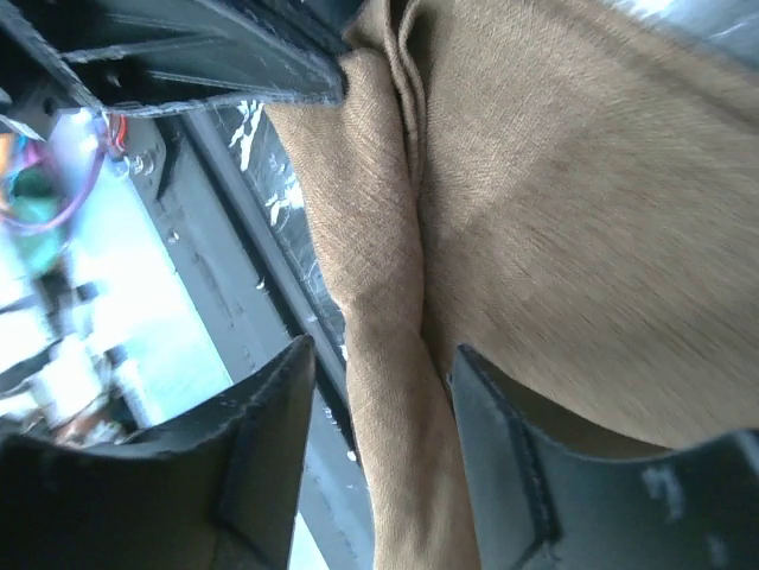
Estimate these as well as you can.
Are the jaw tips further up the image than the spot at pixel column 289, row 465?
Yes.

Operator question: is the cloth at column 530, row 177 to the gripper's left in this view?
no

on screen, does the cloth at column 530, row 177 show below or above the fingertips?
In the photo, the cloth at column 530, row 177 is above the fingertips.

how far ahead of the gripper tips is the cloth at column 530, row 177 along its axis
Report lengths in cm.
2.9cm from the fingertips.

